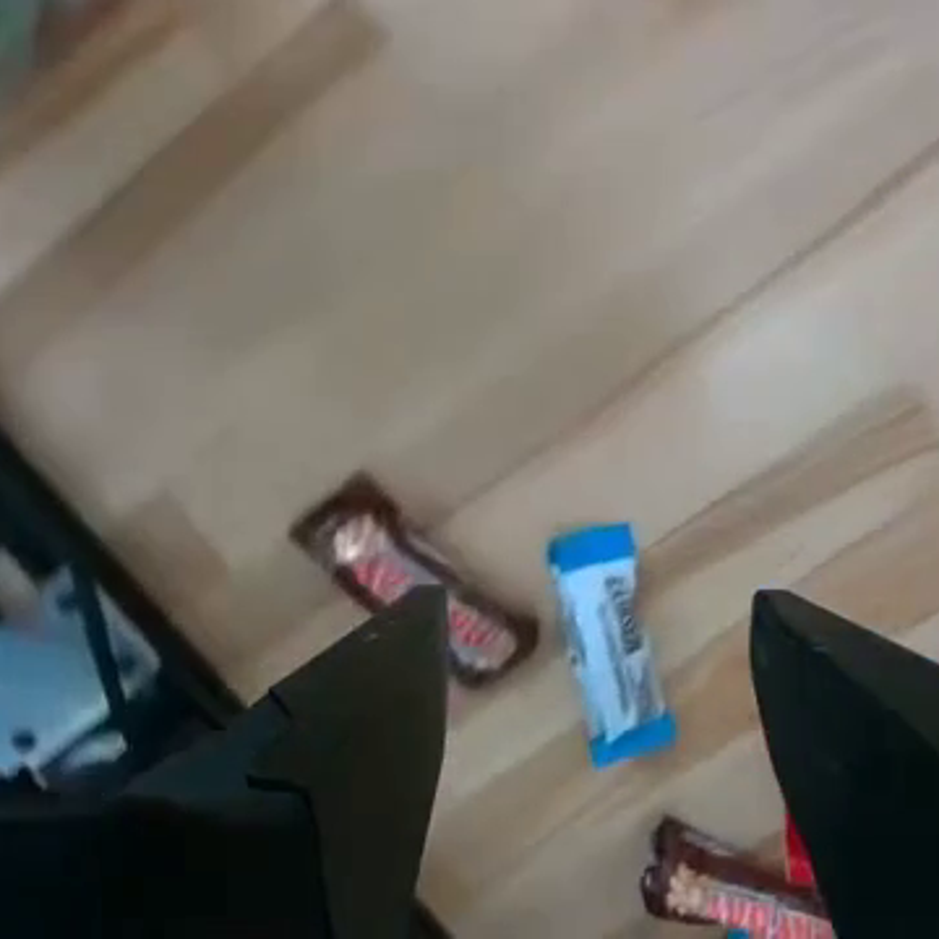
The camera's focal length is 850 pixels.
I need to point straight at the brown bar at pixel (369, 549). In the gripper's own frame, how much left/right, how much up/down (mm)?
It's 67 millimeters left and 71 millimeters down in the gripper's frame.
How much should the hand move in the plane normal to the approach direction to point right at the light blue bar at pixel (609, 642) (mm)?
Move 19 millimeters right and 106 millimeters down.
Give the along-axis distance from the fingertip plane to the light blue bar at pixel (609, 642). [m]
I'd say 0.171 meters.
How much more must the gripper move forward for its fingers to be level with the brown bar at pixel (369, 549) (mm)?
About 177 millimeters, forward only.
